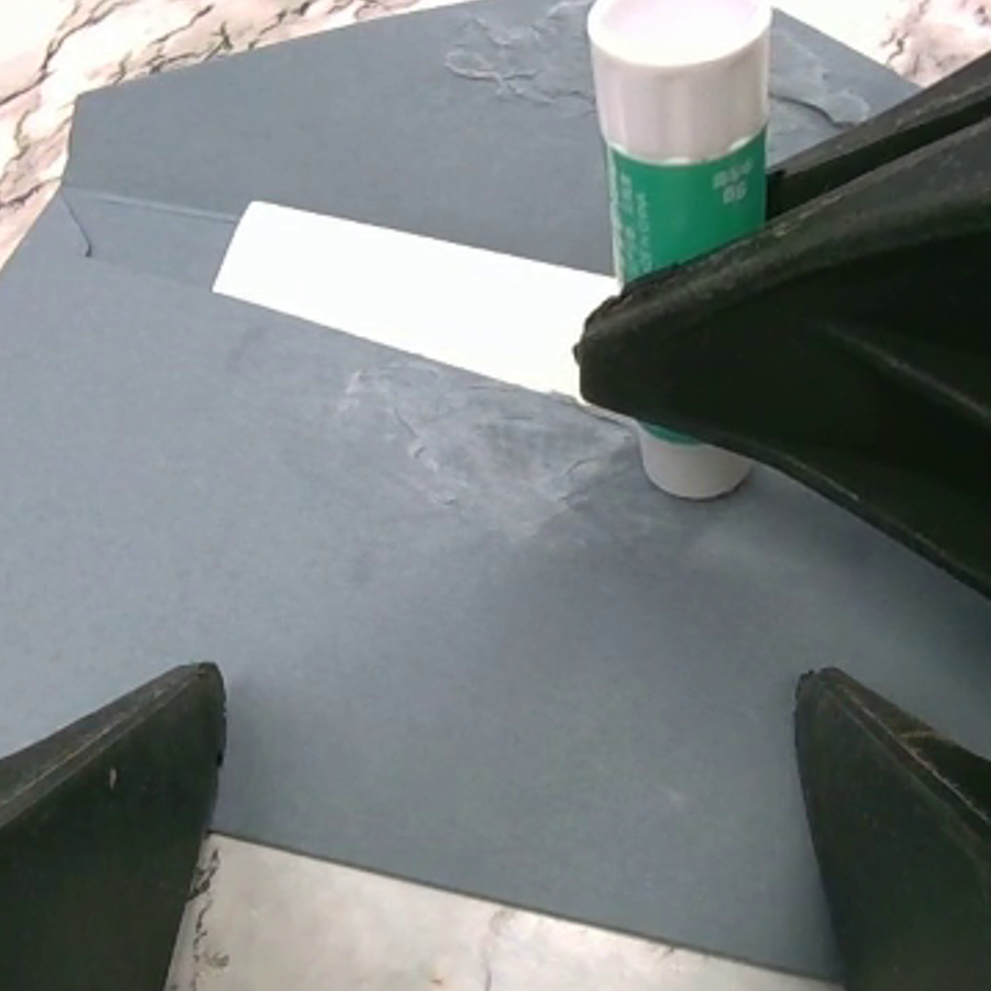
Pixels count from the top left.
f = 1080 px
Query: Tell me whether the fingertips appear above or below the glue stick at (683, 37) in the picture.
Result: below
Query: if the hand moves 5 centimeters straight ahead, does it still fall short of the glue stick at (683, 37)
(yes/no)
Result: no
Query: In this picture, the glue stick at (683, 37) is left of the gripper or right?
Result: right
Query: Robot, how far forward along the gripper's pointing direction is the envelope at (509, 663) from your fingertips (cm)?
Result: roughly 0.8 centimeters
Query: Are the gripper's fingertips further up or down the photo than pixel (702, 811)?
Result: up
